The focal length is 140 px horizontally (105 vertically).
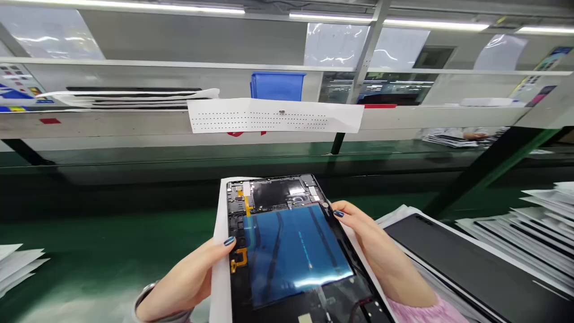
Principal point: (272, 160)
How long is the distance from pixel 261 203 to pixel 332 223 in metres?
0.11

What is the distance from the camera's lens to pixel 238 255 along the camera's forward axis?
0.17 metres

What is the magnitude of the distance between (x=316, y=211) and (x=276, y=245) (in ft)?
0.27

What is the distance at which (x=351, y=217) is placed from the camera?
194 millimetres

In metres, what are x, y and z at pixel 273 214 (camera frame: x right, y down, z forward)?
(0.001, 0.105, 0.204)

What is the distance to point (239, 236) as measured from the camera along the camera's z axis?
0.584ft

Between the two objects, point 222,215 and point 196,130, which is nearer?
point 222,215

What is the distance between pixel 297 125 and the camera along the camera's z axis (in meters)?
0.25

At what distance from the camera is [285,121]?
0.806 ft

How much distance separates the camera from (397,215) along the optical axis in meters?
0.42

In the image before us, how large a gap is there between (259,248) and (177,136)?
0.43 m

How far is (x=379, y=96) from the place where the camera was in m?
0.70

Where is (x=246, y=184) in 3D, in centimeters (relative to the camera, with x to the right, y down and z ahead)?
(-4.4, 5.4, 23.1)

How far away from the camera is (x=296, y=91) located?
1.814 ft

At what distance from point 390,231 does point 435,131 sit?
7.307 ft

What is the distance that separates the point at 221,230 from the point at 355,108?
33.1cm

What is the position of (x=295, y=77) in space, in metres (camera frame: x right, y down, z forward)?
(0.084, -0.415, 0.527)

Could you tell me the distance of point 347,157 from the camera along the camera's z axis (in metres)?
1.19

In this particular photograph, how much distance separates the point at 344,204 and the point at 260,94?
55.8 cm
